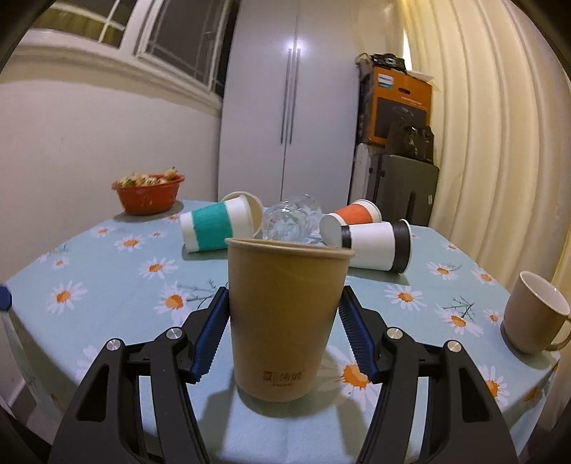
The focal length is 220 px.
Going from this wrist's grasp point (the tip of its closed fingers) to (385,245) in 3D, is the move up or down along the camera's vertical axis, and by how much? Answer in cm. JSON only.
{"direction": "up", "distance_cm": 2.7}

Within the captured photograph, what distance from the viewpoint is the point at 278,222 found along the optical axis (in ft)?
1.034

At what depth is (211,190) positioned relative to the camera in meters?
1.611

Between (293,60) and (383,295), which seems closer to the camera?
(383,295)

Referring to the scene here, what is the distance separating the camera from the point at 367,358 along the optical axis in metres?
0.069

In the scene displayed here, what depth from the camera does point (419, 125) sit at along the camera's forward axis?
1074 mm

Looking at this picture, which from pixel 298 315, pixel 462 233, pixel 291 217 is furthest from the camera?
pixel 462 233

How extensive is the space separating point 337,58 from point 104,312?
1852mm

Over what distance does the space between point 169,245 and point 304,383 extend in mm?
275

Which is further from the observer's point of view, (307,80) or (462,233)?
(307,80)

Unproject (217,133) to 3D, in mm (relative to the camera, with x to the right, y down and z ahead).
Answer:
(-503, -807, 1516)

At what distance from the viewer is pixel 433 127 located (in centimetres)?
101.0

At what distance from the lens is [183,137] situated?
3.499 feet

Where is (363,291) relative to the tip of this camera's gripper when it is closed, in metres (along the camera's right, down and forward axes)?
(0.091, 0.025, 0.105)

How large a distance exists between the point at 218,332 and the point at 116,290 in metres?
0.176

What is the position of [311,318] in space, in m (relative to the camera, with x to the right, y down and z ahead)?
(0.013, 0.036, 0.092)

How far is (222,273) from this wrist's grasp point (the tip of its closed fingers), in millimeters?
139

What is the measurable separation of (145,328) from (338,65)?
1.806m

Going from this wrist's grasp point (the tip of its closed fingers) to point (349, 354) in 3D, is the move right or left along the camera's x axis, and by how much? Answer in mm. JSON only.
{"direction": "right", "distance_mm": 52}

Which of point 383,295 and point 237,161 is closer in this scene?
point 383,295

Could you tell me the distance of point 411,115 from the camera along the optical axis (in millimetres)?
1061

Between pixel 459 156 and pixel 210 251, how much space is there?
1.208m

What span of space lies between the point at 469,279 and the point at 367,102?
1.363 m

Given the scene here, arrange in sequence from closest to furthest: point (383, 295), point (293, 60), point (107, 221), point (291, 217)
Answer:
point (383, 295)
point (291, 217)
point (107, 221)
point (293, 60)

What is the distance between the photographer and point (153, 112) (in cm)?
74.6

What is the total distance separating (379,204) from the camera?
45.06 inches

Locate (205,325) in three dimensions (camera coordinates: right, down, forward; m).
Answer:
(-0.032, 0.037, 0.082)
